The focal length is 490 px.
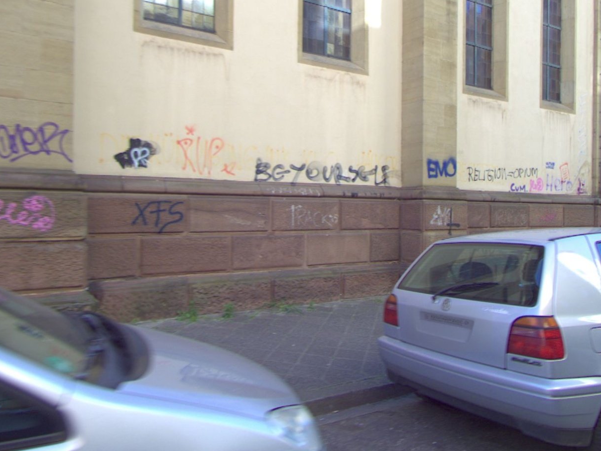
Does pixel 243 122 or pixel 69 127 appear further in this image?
pixel 243 122

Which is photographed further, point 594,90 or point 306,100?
point 594,90

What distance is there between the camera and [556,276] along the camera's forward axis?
297cm

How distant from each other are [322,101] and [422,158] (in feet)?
6.23

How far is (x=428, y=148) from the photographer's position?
315 inches

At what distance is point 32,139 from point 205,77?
2378mm

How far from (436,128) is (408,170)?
2.66 feet

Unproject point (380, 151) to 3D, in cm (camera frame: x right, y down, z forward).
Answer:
(132, -119, 813)

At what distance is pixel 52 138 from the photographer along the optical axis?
199 inches

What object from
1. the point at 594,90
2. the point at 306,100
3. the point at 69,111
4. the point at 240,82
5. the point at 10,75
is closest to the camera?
the point at 10,75

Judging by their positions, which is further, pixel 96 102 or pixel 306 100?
pixel 306 100

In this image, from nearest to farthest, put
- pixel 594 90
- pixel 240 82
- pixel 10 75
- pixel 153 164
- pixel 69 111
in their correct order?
pixel 10 75 → pixel 69 111 → pixel 153 164 → pixel 240 82 → pixel 594 90

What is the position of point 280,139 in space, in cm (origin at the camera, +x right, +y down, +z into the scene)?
(-29, -121, 707)

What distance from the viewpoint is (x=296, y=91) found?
7221 millimetres

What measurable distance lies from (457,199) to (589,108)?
5585 mm

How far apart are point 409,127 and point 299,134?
78.6 inches

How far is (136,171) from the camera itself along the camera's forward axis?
5.99 metres

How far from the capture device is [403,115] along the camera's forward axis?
8.12 m

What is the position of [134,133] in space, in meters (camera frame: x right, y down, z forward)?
(-2.06, -1.10, 5.96)

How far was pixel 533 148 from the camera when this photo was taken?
10.4 meters

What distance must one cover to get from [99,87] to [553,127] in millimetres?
9391

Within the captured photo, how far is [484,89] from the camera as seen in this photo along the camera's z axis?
946 cm

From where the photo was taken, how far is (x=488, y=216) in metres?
9.43
